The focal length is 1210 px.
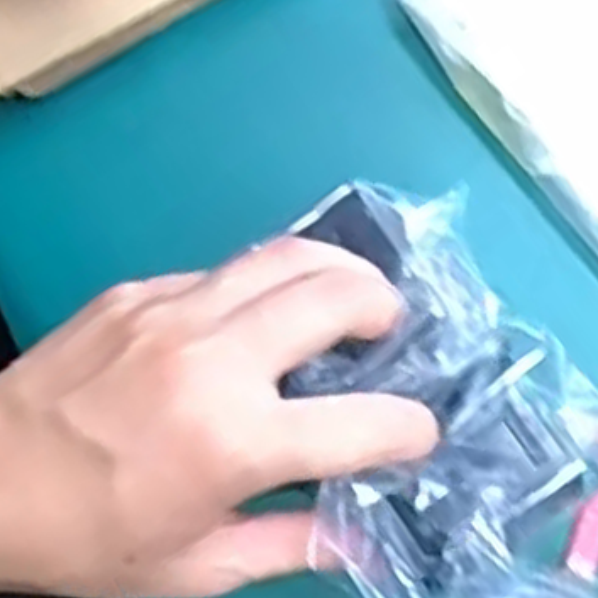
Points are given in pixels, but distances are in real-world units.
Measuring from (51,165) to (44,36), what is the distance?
0.05 metres

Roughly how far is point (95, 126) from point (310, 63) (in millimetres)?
87

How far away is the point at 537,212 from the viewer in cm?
46.8

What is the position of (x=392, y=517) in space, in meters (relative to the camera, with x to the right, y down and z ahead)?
(0.026, 0.061, 0.339)

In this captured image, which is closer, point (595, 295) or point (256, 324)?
point (256, 324)

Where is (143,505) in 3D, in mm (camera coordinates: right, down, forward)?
(-41, 55, 329)

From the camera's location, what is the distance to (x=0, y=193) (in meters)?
0.48

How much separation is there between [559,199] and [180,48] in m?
0.16

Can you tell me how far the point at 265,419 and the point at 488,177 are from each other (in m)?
0.18

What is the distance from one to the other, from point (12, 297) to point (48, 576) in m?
0.16

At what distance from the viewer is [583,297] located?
0.46m

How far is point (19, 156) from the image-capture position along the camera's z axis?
1.574 ft

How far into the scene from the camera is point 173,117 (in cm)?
47.9

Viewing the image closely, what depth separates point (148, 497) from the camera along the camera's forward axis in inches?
12.93

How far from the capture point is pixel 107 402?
0.34 meters

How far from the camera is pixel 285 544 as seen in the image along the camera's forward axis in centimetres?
35.3

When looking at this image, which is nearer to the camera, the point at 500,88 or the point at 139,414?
the point at 139,414

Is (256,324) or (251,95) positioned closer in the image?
(256,324)

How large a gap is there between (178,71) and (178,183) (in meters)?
0.04

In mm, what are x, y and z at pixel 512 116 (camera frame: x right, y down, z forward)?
(81, -70, 454)

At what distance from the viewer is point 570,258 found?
0.46 metres
